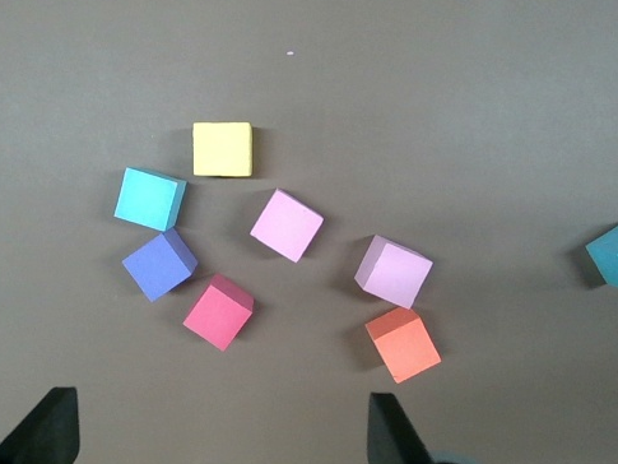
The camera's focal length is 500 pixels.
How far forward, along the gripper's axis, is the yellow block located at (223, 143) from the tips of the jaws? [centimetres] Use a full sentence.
Ignoring sideways offset, the yellow block located at (223, 143) is ahead of the fingertips along the tool axis by 40.3 centimetres.

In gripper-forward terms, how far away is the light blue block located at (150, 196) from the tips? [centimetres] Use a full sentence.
Moving straight along its axis, the tool tip reaches the level of the light blue block located at (150, 196) after 40.8 centimetres.

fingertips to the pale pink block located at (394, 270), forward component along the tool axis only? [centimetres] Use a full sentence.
Measured along the approach axis, the fingertips are short of the pale pink block located at (394, 270) by 40.4 centimetres.

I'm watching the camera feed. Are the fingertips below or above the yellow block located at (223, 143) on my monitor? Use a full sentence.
The fingertips appear below the yellow block located at (223, 143) in the picture.

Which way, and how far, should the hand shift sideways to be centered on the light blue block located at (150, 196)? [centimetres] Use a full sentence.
To be in line with the light blue block located at (150, 196), the fingertips should slide 10.9 centimetres to the left.

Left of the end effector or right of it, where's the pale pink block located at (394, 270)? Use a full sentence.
Relative to the end effector, the pale pink block located at (394, 270) falls on the right.

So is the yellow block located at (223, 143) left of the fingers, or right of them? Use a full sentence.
The yellow block located at (223, 143) is positioned to the gripper's left.

